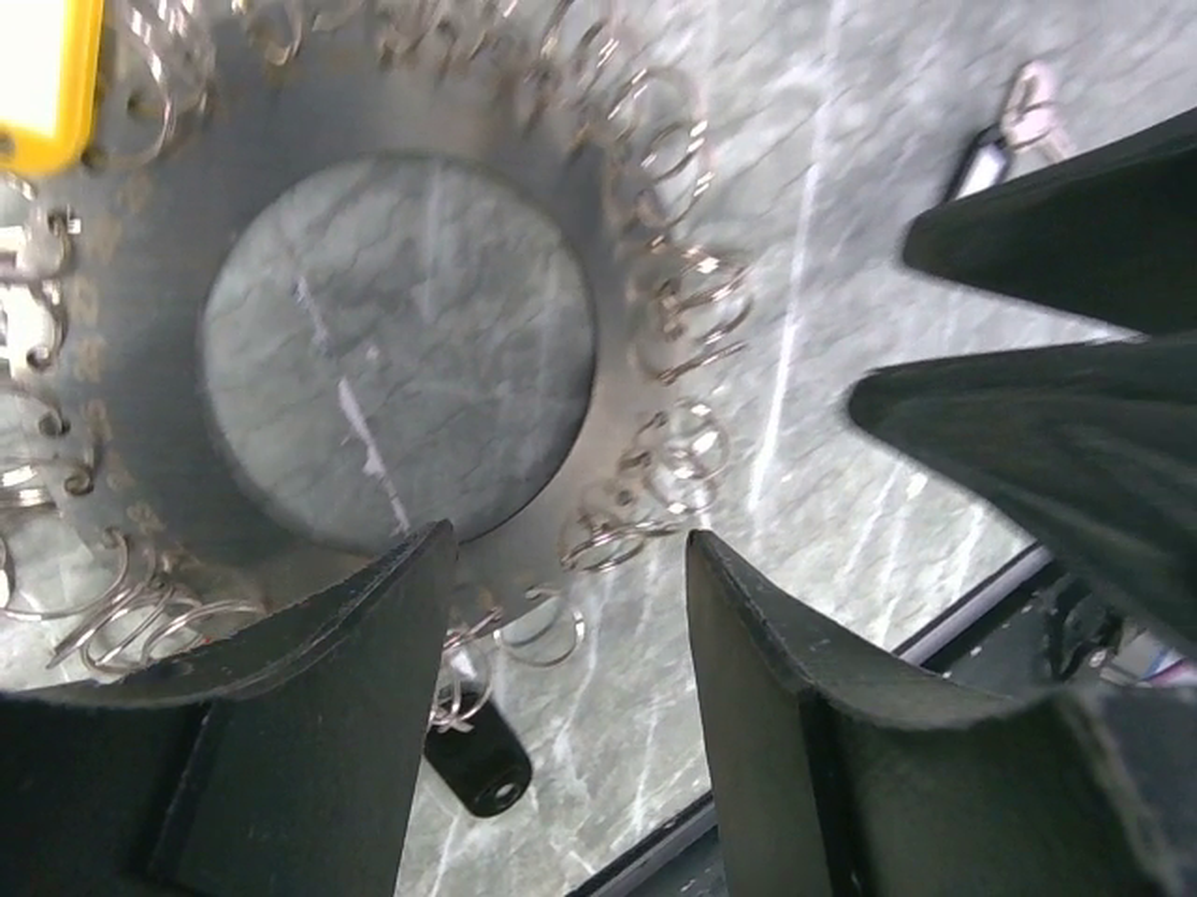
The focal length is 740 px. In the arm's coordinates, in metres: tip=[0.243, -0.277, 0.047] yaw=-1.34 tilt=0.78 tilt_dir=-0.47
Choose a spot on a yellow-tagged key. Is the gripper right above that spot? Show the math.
Yellow-tagged key: at (47, 36)
Going straight down, the gripper lands at: (494, 486)
Gap right in the image ≈ -0.072 m
Gap up in the image ≈ 0.088 m
Image right, in the arm's axes = (cos(yaw), sin(yaw)) = (cos(-1.34), sin(-1.34)) = (0.229, -0.973)
Image up, in the arm's axes = (-sin(yaw), cos(yaw)) = (0.973, 0.229)
Move = gap right * image right + gap up * image up = -0.072 * (0.229, -0.973) + 0.088 * (0.973, 0.229) = (0.069, 0.090) m
Target = tip + move = (0.243, -0.277) + (0.069, 0.090) = (0.312, -0.187) m
Distance to move = sqrt(0.069^2 + 0.090^2) = 0.113 m
Lined up (within 0.02 m)? 0.113 >= 0.02, so no
